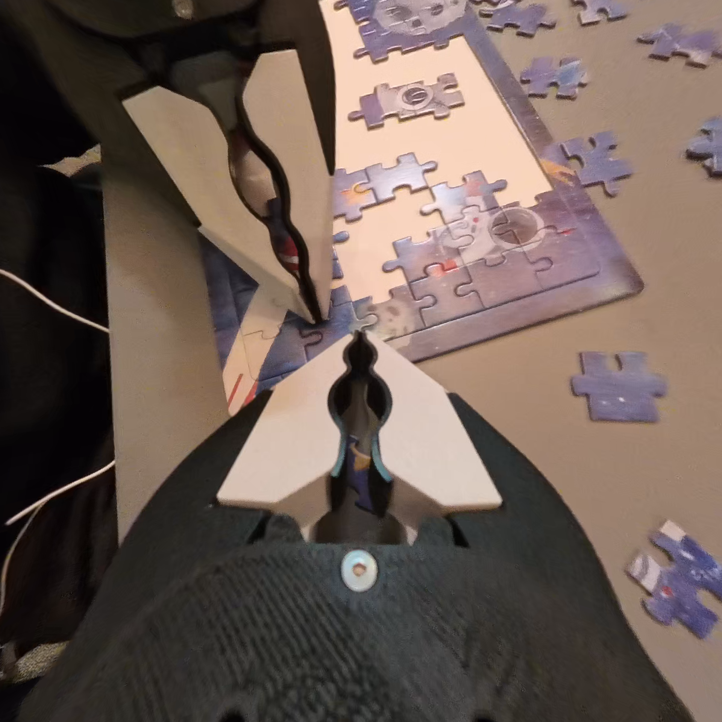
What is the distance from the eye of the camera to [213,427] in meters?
0.154

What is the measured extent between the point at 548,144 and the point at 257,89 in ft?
0.528

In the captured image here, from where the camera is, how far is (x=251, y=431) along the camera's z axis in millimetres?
81

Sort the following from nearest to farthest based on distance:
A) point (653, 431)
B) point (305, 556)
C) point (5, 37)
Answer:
point (305, 556) → point (653, 431) → point (5, 37)

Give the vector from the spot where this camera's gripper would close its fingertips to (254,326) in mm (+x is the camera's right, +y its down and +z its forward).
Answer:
(-58, -4, 13)

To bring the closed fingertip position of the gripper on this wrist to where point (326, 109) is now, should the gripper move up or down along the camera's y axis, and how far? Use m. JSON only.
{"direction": "up", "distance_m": 0.084}

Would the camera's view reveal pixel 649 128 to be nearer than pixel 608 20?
Yes

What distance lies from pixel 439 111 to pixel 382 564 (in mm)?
238

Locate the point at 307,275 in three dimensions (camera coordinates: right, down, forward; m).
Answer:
(-0.025, -0.039, 0.139)

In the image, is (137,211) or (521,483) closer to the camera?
(521,483)

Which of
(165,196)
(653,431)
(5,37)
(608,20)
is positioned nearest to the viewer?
(165,196)

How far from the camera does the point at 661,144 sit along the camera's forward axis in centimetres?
16.8

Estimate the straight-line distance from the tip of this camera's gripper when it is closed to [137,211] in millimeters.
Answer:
171

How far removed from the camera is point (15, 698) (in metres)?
0.179

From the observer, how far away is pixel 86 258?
0.224 m

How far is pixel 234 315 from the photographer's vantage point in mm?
169

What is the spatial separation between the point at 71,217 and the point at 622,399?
1.203 ft

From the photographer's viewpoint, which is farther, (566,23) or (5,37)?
(566,23)

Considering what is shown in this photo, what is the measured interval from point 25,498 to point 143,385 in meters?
0.126

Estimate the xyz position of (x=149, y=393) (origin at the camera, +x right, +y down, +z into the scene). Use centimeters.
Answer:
(-11.4, 1.8, 16.2)

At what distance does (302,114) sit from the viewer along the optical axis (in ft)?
0.382

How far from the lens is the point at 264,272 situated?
134 mm

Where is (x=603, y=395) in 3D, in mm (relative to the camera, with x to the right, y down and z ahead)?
(110, 16, 138)

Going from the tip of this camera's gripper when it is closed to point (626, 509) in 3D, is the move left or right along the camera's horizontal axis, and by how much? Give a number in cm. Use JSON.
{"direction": "right", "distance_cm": 11.1}

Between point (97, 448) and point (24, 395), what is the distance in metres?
0.064

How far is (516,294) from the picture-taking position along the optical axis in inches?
6.09

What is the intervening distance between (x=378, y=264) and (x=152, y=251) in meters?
0.139
